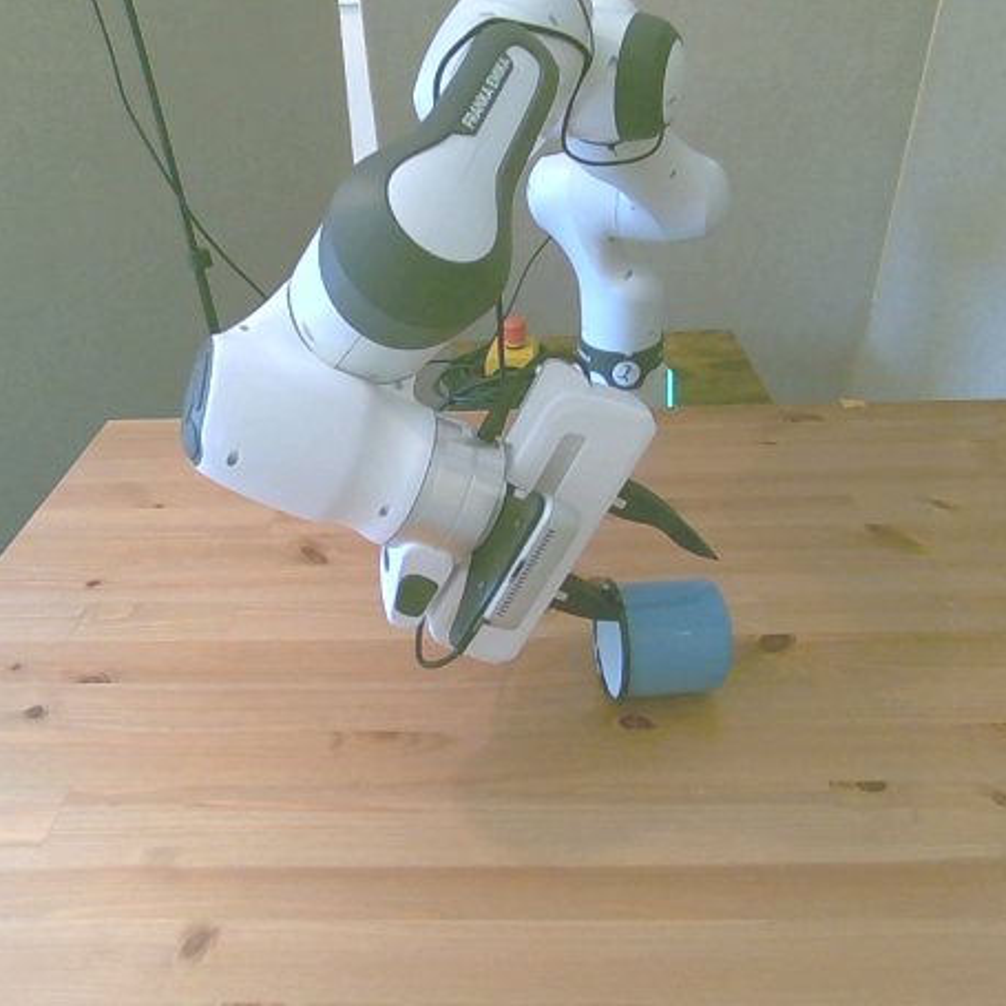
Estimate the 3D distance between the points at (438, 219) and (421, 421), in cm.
11.6
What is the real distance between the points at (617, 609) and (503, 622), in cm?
8.1
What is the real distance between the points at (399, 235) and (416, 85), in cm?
22.1
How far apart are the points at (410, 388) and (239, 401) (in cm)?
11.2
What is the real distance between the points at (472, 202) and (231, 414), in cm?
16.3
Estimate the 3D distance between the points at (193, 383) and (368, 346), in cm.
9.4
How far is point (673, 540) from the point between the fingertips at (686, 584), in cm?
5.1
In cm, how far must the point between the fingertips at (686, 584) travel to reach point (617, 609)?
5.4
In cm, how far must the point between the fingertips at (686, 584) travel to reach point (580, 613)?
8.0
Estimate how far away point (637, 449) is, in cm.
51.6
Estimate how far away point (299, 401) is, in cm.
44.9
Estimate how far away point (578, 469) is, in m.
0.515
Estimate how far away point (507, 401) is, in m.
0.500
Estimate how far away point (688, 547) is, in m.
0.567
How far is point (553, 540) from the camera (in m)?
0.536
